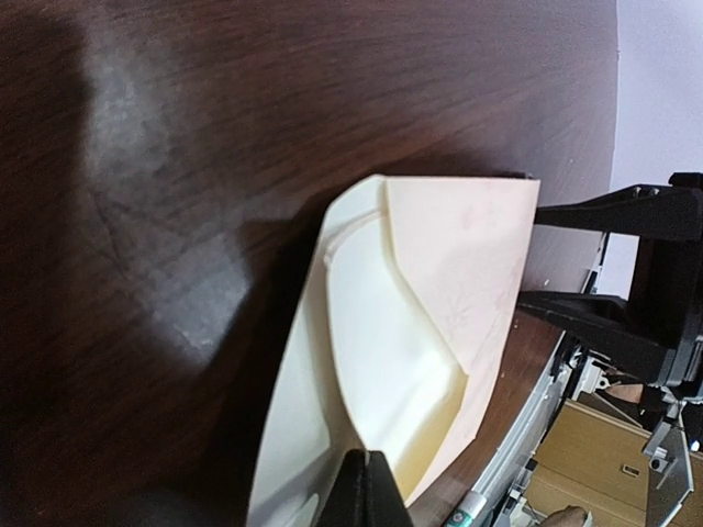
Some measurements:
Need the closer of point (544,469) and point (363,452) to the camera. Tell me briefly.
In the comparison between point (544,469) and point (363,452), the closer to the camera is point (363,452).
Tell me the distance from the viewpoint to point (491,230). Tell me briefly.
The distance between the lens and point (491,230) is 0.131 m.
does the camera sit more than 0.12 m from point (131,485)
no
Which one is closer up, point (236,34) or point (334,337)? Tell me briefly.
Depth-wise, of point (236,34) and point (334,337), the nearer is point (236,34).
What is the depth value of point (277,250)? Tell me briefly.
The distance from the camera to point (277,250) is 0.065 m.
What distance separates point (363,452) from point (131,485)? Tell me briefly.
Measured point to point, point (363,452) and point (131,485) are 0.057 m apart.
